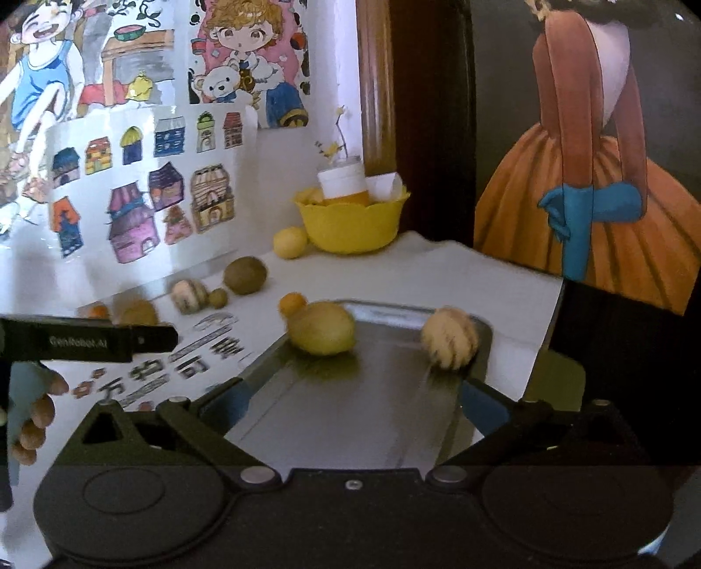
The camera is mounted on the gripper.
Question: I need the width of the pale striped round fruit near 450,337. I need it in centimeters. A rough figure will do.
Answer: About 5 cm, judging by the image.

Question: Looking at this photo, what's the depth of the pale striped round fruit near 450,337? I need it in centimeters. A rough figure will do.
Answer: I'd estimate 27 cm.

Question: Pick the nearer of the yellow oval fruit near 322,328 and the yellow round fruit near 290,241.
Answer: It looks like the yellow oval fruit is nearer.

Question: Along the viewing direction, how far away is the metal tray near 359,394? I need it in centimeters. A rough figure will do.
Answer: Approximately 28 cm.

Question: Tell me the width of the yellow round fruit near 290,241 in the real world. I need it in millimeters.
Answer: My estimate is 66 mm.

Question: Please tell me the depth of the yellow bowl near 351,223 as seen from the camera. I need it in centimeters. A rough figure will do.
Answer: Maybe 52 cm.

